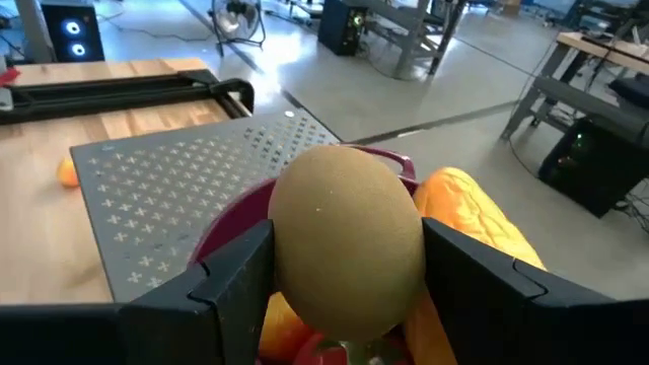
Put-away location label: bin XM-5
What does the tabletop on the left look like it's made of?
Light-colored wood
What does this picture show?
A black gripper holds a brownish, fruit-like oval over a dark red container in a workshop-like room.
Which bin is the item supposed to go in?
Bin XM-5
teleop here, will the brown-green oval fruit at x=345, y=238 fit between the pads at 2 cm open?
no
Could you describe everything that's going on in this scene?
A black two-fingered gripper holds a brownish oval item that looks like a fruit above a dark red container with other colorful items in it. Nearby are a gray perforated grater-like sheet, a yellow-orange quilted item and a wooden tabletop. Behind them is a workshop-like room with a shiny floor, a fan, computer towers and workbenches.
